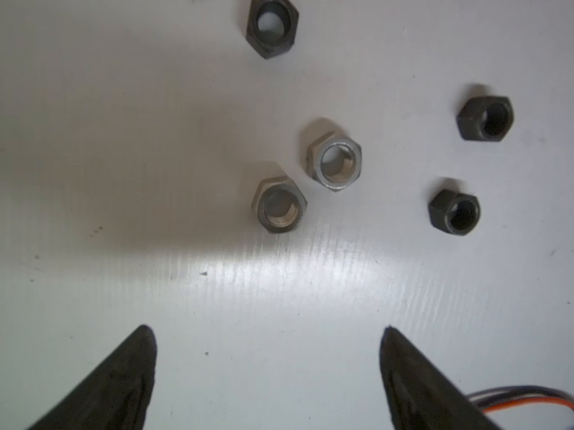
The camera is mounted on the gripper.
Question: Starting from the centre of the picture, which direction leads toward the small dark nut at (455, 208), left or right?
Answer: right

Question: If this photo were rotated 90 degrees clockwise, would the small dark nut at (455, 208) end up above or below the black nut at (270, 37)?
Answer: below

